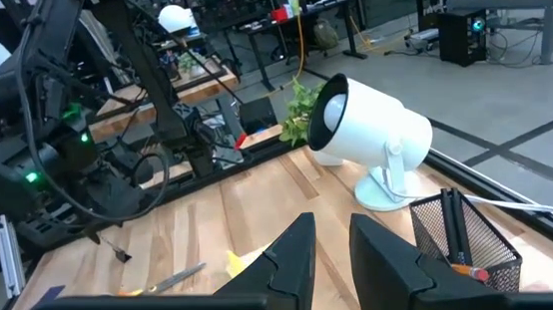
Counting only the direction the gripper points, the organizer at <458, 237> is ahead of the jaw tips by 180 mm.
Lining my fingers up with the organizer at <458, 237> takes a sideways move of 137 mm to the right.
The vertical component of the organizer at <458, 237>'s offset from the gripper axis, in the wrist image, is 114 mm down.
